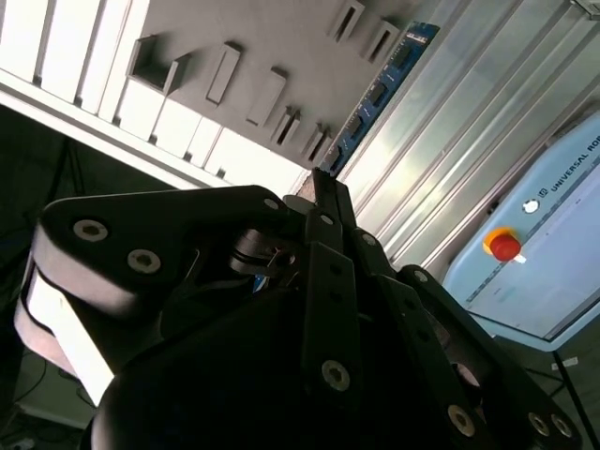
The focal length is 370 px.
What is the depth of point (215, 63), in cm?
33.8
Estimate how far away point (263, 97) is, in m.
0.354
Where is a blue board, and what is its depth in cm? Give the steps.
Position in the image: (419, 35)
Edge pixels: (328, 171), (427, 23)
Size in the image = sqrt((427 - 328)**2 + (171 - 23)**2) = 178 px
Real size ~ 8.0 cm
Distance = focal length * real size / size in the image = 370 * 8.0 / 178 = 16.6 cm
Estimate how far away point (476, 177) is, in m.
0.412
